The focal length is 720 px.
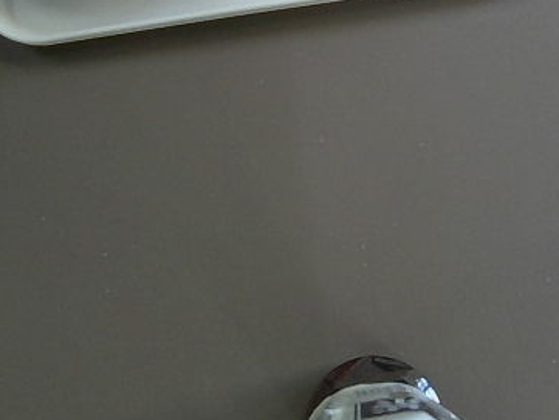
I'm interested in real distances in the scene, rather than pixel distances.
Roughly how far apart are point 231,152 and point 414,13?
4.65 inches

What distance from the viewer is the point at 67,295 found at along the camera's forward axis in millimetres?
366

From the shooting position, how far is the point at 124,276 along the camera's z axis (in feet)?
1.193

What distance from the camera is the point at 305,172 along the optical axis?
359mm

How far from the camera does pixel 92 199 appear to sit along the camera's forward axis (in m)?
0.370

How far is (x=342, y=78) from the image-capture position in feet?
1.190

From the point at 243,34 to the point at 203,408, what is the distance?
0.188 metres

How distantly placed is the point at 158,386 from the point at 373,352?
0.106m

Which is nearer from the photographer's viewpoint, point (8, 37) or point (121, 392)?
point (121, 392)

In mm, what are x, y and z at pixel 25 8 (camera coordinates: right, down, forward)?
(-131, -105, 384)

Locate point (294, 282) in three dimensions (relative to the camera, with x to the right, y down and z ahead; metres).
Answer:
(0.008, 0.036, 0.354)

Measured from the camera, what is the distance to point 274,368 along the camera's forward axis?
35.0 centimetres

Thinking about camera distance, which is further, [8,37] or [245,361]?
[8,37]

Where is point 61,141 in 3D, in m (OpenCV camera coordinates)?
(-0.110, -0.035, 0.375)

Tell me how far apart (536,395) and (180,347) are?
0.173 meters

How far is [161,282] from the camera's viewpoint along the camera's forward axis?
361mm

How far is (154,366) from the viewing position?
14.05 inches

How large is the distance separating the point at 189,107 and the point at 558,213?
0.631 feet

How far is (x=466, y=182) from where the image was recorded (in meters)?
0.350

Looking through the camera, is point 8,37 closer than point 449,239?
No

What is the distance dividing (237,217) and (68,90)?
0.110m
